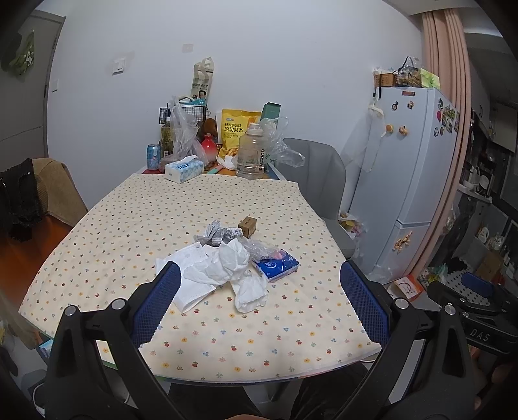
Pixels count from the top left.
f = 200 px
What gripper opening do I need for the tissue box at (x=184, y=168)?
7.7 centimeters
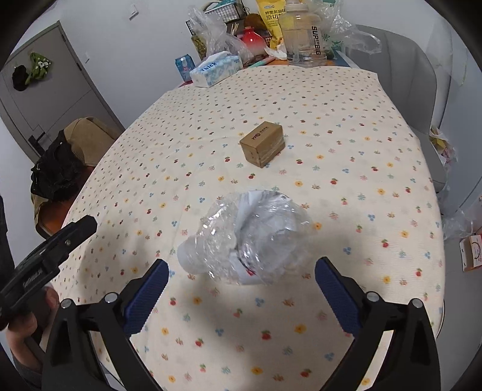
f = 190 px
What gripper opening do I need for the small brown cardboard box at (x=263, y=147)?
3.9 centimeters
